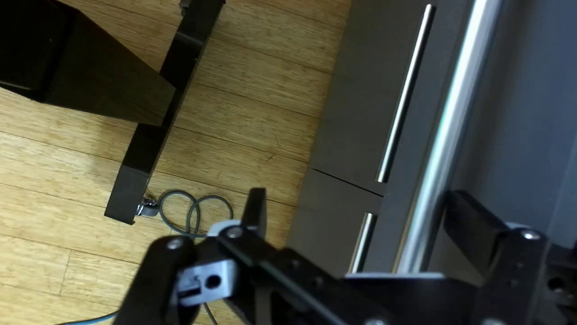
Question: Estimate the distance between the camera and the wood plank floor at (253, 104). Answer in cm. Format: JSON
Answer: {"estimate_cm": 96.4}

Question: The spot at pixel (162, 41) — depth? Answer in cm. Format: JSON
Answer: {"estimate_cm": 92.1}

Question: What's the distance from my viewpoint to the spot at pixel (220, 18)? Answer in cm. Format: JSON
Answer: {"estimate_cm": 93.4}

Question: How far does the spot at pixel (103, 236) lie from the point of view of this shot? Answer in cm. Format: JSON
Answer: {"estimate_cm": 94.3}

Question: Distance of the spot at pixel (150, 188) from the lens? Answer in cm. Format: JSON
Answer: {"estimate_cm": 95.2}

